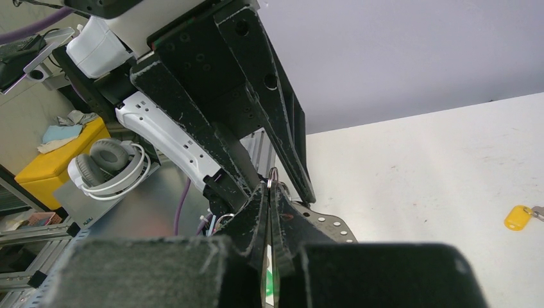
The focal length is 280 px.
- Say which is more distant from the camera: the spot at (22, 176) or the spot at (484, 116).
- the spot at (22, 176)
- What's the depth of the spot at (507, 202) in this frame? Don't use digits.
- forty-three centimetres
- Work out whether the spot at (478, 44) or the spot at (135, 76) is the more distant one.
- the spot at (478, 44)
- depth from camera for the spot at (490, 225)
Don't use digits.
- forty-one centimetres
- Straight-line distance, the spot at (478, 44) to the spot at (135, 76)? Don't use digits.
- seventy centimetres
